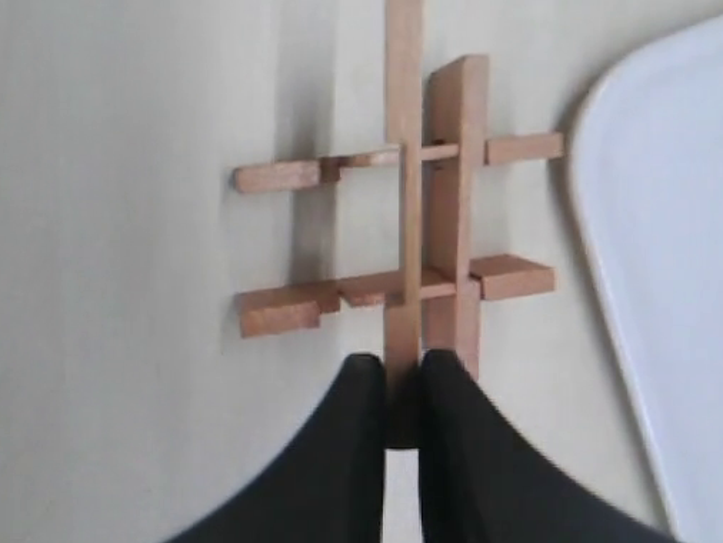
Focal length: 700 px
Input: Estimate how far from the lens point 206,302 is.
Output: It's about 17.7 centimeters away.
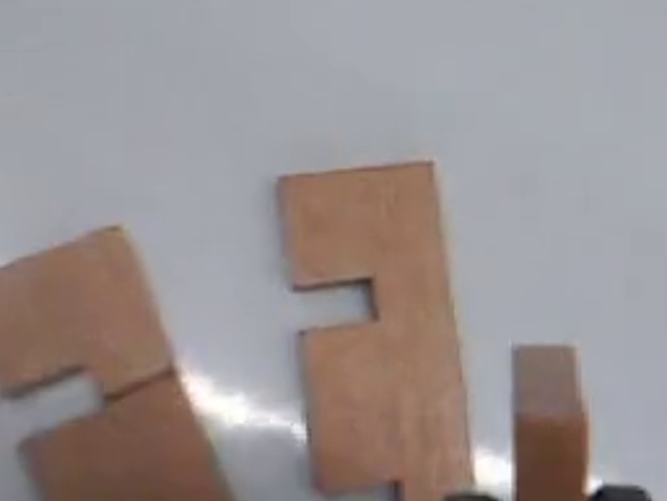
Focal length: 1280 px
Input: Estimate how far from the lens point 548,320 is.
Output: It's about 22.2 centimeters away.
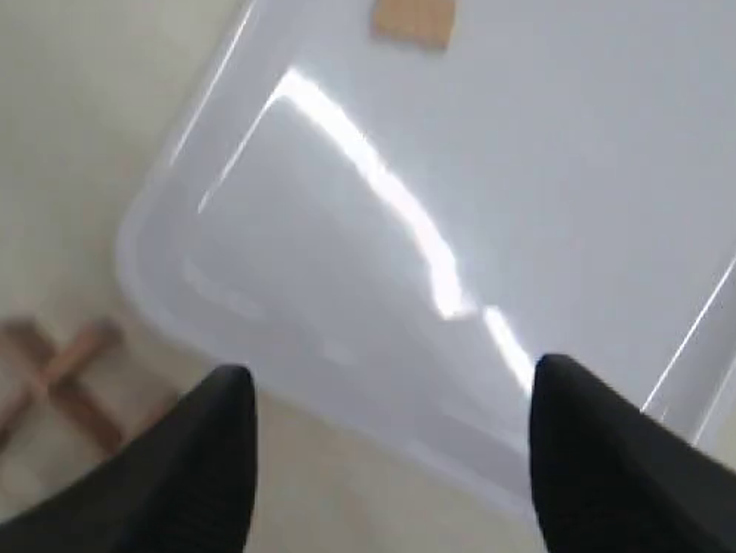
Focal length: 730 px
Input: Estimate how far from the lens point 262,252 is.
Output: It's about 23.8 centimeters away.
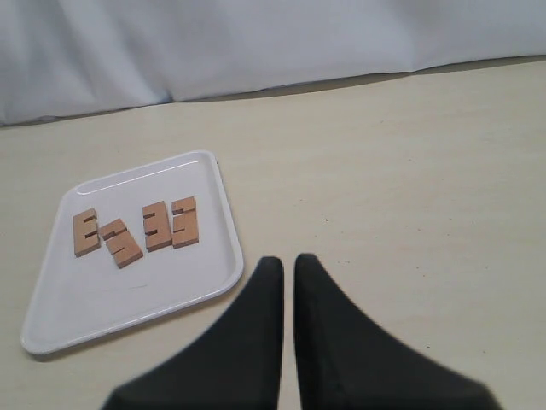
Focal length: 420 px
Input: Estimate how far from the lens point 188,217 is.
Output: It's about 46.2 centimeters away.
